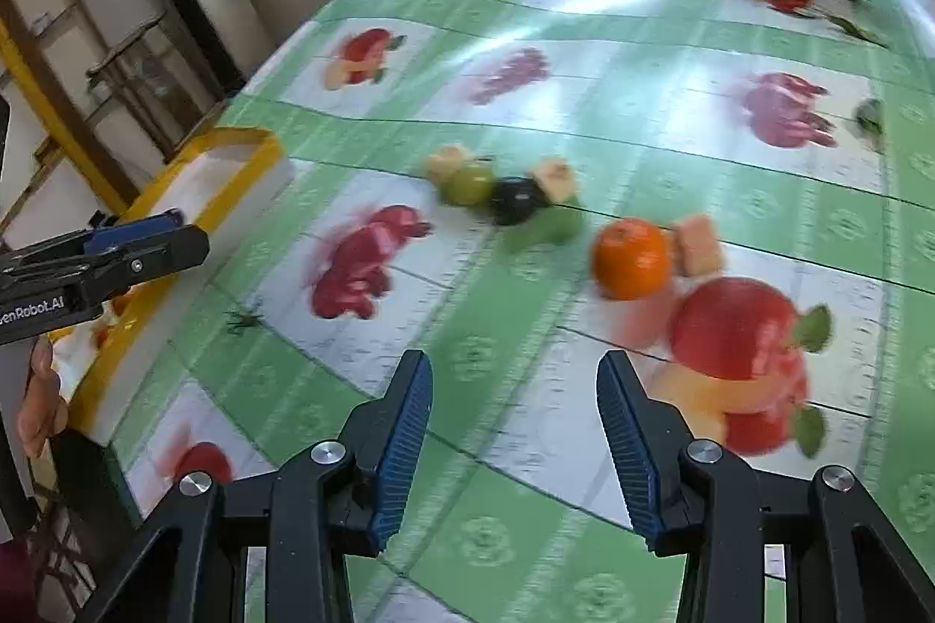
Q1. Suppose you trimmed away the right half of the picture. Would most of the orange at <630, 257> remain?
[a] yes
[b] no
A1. [b] no

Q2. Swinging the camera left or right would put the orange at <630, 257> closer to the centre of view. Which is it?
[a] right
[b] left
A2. [a] right

